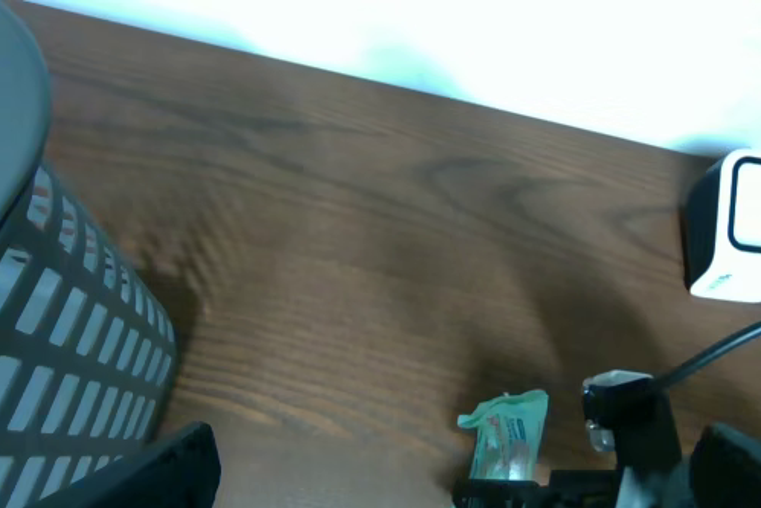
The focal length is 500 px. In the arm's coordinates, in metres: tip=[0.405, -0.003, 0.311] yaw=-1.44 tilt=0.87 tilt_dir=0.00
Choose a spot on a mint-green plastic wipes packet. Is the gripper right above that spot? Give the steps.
Mint-green plastic wipes packet: pixel (505, 420)
Where the gripper would land: (387, 476)
Gap right in the image ≈ 0.085 m
Gap up in the image ≈ 0.040 m
Image right, in the arm's axes = (cos(yaw), sin(yaw)) = (cos(-1.44), sin(-1.44)) = (0.130, -0.991)
Image up, in the arm's axes = (-sin(yaw), cos(yaw)) = (0.991, 0.130)
Move = gap right * image right + gap up * image up = 0.085 * (0.130, -0.991) + 0.040 * (0.991, 0.130) = (0.051, -0.079) m
New position = tip + move = (0.405, -0.003) + (0.051, -0.079) = (0.456, -0.082) m
Length of the move = sqrt(0.051^2 + (-0.079)^2) = 0.094 m
Lined up (within 0.02 m)? 0.094 >= 0.02, so no
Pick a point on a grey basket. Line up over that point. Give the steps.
Grey basket: pixel (69, 336)
Where the gripper would land: (387, 476)
Gap right in the image ≈ -0.156 m
Gap up in the image ≈ 0.055 m
Image right, in the arm's axes = (cos(yaw), sin(yaw)) = (cos(-1.44), sin(-1.44)) = (0.130, -0.991)
Image up, in the arm's axes = (-sin(yaw), cos(yaw)) = (0.991, 0.130)
Move = gap right * image right + gap up * image up = -0.156 * (0.130, -0.991) + 0.055 * (0.991, 0.130) = (0.034, 0.162) m
New position = tip + move = (0.405, -0.003) + (0.034, 0.162) = (0.439, 0.159) m
Length of the move = sqrt(0.034^2 + 0.162^2) = 0.166 m
Lined up already (within 0.02 m)? 0.166 >= 0.02, so no
